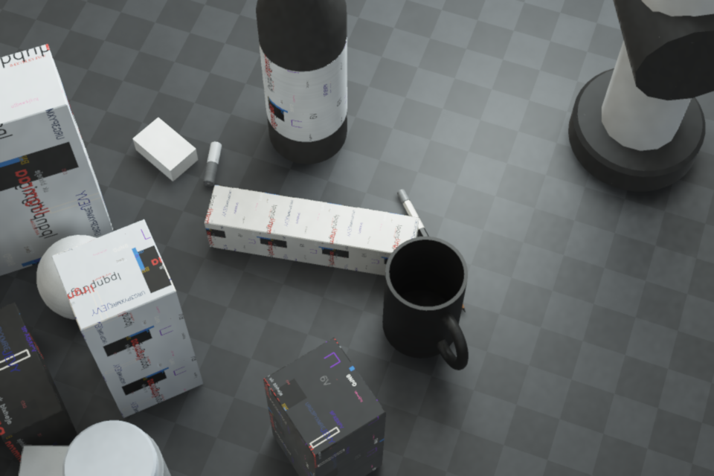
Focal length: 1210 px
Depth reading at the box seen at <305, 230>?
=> approx. 107.0 cm
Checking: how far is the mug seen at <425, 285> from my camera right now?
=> approx. 108.1 cm
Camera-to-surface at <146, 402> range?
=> approx. 103.0 cm
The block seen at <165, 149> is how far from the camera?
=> approx. 114.1 cm
